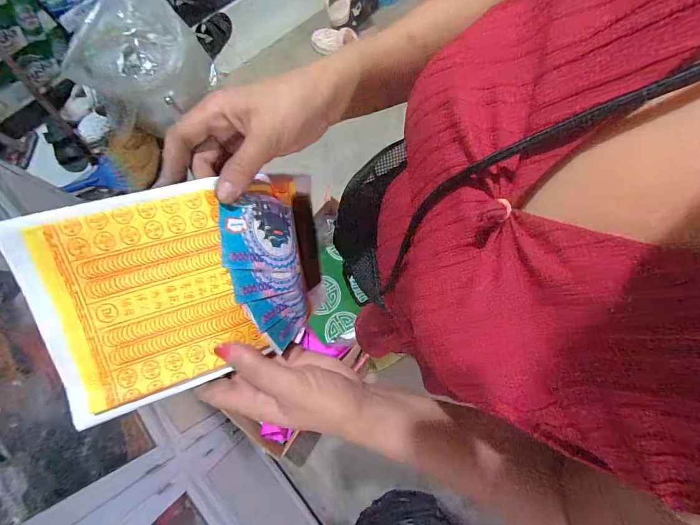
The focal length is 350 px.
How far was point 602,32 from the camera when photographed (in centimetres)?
13.7

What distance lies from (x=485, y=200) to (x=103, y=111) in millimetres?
1757

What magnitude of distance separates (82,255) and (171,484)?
64.1cm

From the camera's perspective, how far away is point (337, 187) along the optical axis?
1.143 m

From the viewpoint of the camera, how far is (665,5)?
4.75 inches

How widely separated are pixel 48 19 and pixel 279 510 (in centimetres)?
187.9

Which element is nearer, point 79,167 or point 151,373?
point 151,373

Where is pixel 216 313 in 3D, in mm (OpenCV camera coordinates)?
(-97, 37, 253)

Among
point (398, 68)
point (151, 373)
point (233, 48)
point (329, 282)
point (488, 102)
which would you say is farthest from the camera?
point (233, 48)

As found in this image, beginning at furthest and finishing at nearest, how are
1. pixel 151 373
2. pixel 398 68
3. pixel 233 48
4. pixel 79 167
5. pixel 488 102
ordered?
pixel 233 48 > pixel 79 167 > pixel 398 68 > pixel 151 373 > pixel 488 102

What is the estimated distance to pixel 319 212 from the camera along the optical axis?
1159mm

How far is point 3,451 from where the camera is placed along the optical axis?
18.96 inches

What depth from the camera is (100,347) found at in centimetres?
23.1

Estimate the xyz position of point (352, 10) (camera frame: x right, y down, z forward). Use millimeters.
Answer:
(12, -1106, 1536)

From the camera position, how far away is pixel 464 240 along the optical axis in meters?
0.190

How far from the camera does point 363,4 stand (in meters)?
1.554

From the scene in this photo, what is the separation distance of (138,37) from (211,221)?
135.0 centimetres

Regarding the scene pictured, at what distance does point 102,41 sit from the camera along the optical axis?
119.5 cm

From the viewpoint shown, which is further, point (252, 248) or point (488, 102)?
point (252, 248)

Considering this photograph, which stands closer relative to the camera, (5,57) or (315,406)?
(315,406)

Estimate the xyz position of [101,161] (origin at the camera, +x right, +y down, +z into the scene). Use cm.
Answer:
(-97.0, -39.3, 136.4)

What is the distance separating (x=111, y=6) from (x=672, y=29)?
1.616m

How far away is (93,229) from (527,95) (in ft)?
0.868
